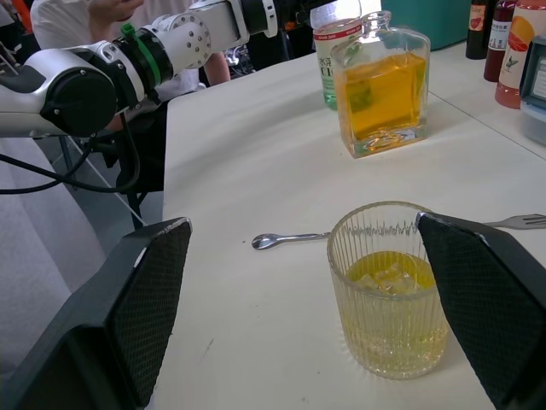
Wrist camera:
### Scanning sideways across the image, starting from which edge, left or right, would the little yellow liquid at (395, 336) turn up sooner?
right

### Which is nearer to bumping into the bottom border of the picture: the little yellow liquid at (395, 336) or the little yellow-orange liquid at (378, 93)?
the little yellow liquid

